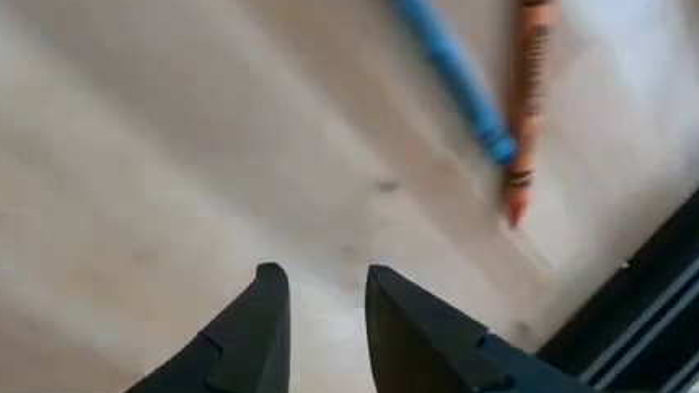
the blue crayon at [437, 41] fingertip range (centimeters)	9
the orange crayon at [528, 59] depth (from camera) (centimeters)	17
side offset from the fingertips to the orange crayon at [528, 59] (centimeters; positive means right)	+7
the orange crayon at [528, 59] vertical alignment error from the gripper's centerline, hand camera (centimeters; count down as positive)	-4
